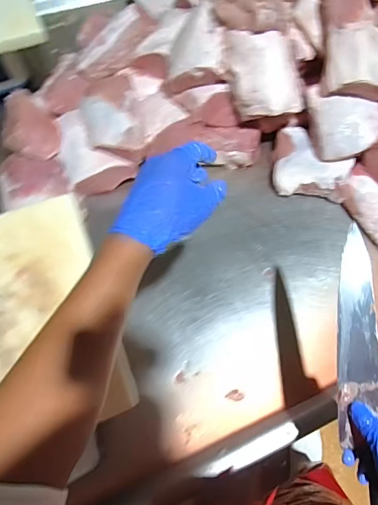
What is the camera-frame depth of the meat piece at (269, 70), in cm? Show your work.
Edge pixels: (265, 31), (265, 117)
True size across the view ≈ 15.5 cm
Apparent size = 117 − 31 = 86 px
Focal length ≈ 400 px
Depth = focal length × true size / apparent size = 400 × 15.5 / 86 = 72.1 cm
